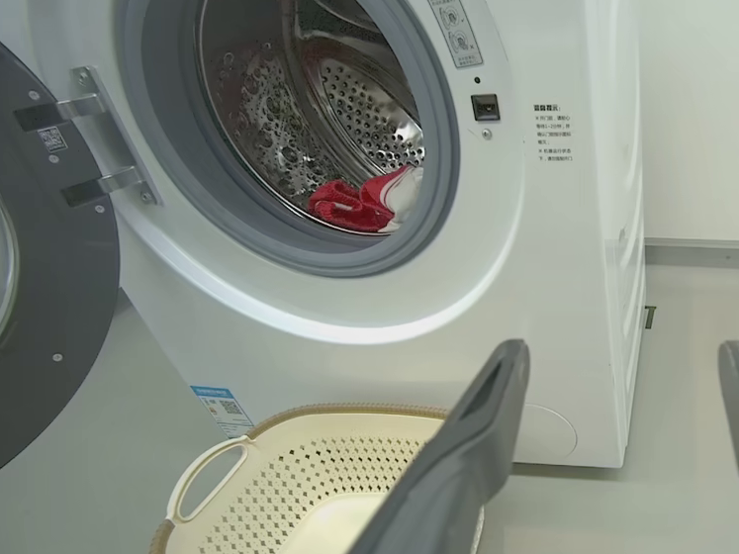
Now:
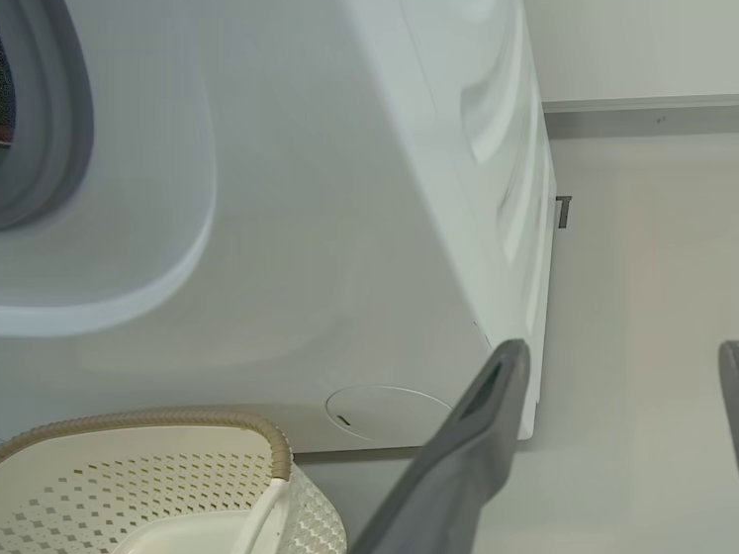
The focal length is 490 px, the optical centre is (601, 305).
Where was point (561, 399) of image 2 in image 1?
[642, 449]
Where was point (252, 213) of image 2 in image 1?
[511, 282]
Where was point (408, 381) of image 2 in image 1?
[553, 404]
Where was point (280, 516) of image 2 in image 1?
hidden
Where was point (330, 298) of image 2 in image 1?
[530, 337]
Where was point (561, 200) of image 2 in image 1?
[648, 308]
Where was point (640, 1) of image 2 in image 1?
[720, 173]
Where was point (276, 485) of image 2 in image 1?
hidden
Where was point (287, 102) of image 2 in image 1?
[555, 231]
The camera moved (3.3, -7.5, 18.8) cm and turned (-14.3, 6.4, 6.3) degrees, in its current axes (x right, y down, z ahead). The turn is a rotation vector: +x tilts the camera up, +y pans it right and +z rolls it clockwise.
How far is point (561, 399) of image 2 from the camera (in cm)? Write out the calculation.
Match in image 1: (642, 449)
Lens distortion: small
Without the rotation = (642, 449) rotated by (14.3, -6.4, -6.3) degrees = (595, 320)
Parallax in y = 320 − 399 = -79 px
Pixels from centre = 320 − 305 = 15 px
Depth = (focal length × move down − pixels from centre × move ahead) ÷ parallax = (490 × (-7.5) − 15 × 18.8) ÷ (-79) = (-3675 − 282) ÷ (-79) = -3957 ÷ (-79) = 50.1 cm
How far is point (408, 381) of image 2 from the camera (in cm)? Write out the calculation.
Match in image 1: (553, 404)
Lens distortion: small
Without the rotation = (553, 404) rotated by (14.3, -6.4, -6.3) degrees = (503, 289)
Parallax in x = 503 − 408 = 95 px
Pixels from centre = 503 − 601 = -98 px
Depth = (focal length × move right − pixels from centre × move ahead) ÷ parallax = (490 × 3.3 − (-98) × 18.8) ÷ 95 = (1617 − (-1842.4)) ÷ 95 = 3459.4 ÷ 95 = 36.4 cm
